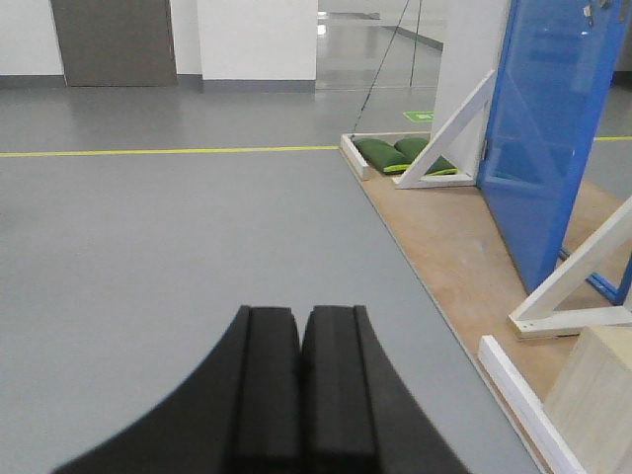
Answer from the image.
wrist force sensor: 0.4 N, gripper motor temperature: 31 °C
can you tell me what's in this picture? a dark gripper points out over a smooth grey floor, with a blue panel held up by white braces on a brown board to the right, and green bags and a yellow line further back.
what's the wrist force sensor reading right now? 0.4 N
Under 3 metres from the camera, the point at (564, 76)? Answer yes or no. Yes.
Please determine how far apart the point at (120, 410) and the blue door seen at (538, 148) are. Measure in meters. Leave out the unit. 1.47
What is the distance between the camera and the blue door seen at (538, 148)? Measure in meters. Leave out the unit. 1.62
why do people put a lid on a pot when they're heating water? it keeps the heat in so the water boils faster.
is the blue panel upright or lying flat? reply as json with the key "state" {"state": "upright"}
